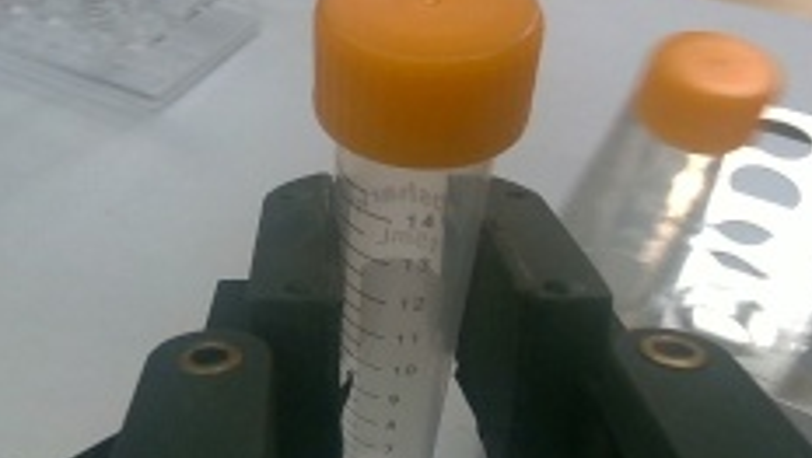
Can you tell me whether the orange-capped tube at 428,15 or the cap at 712,78 is closer to the camera? Answer: the orange-capped tube
Hey, how wide's the cap at 712,78? Answer: 1.9cm
